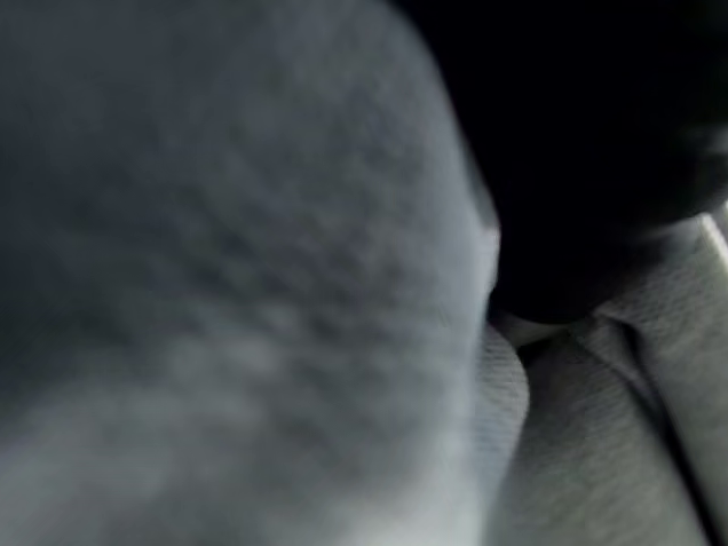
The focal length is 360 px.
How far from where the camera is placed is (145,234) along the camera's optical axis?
0.149ft

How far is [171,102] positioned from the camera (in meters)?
0.057

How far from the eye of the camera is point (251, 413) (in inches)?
1.81

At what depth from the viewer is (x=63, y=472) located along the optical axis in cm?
3.8

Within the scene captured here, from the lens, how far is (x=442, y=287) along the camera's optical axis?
0.197ft

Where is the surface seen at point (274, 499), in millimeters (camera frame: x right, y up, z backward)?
(-11, -27, -41)

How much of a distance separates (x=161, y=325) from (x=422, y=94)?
0.169 feet

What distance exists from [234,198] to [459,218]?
36 millimetres

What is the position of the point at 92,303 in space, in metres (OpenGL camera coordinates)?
(-0.032, -0.004, -0.043)

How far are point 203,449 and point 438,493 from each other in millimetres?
34

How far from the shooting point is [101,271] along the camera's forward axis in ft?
0.143

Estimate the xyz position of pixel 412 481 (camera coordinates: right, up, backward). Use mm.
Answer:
(7, -30, -49)

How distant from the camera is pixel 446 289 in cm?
6.1

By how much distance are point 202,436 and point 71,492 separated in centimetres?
1.3

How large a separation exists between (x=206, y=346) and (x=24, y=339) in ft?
0.062

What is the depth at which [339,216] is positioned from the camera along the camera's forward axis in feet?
0.174

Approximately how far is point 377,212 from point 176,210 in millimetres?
27

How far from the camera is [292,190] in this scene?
0.051 metres
